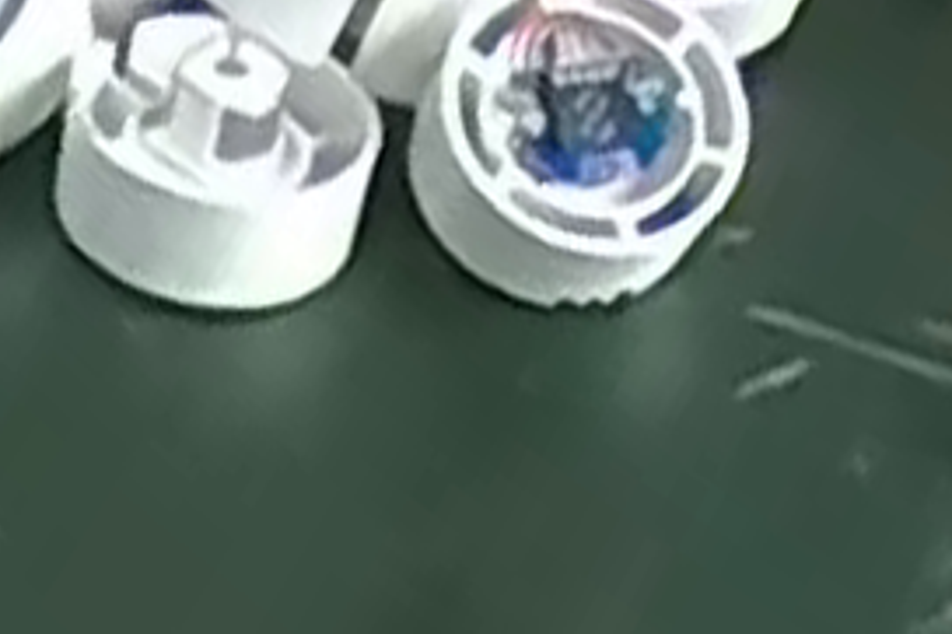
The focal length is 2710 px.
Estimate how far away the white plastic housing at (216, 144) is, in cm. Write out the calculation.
Edges: (56, 163), (376, 163)
True size ≈ 5.6 cm
Apparent size = 376 − 56 = 320 px
Distance from the camera = focal length × true size / apparent size = 2710 × 5.6 / 320 = 47.4 cm
